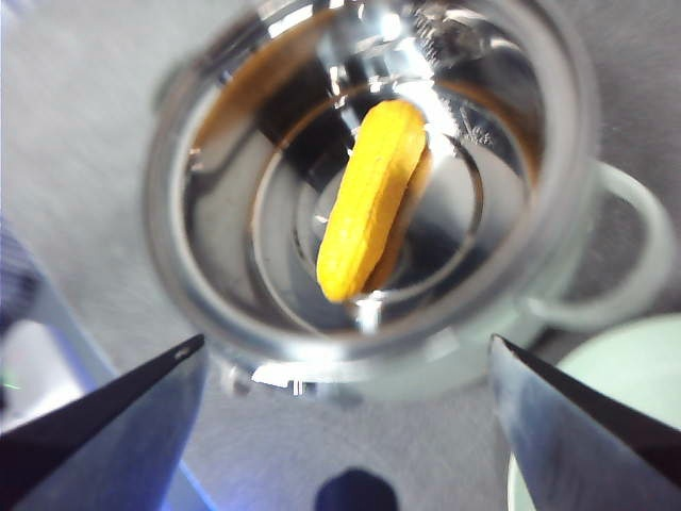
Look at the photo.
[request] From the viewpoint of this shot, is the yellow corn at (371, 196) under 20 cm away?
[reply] Nope
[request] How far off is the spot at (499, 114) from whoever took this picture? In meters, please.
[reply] 0.294 m
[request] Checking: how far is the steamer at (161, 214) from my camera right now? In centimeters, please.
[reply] 26.2 cm
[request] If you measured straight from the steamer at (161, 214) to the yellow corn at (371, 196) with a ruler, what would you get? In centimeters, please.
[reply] 12.0 cm
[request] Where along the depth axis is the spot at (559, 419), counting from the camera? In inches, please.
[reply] 3.2 in
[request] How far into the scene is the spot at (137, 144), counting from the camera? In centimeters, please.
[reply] 50.0 cm
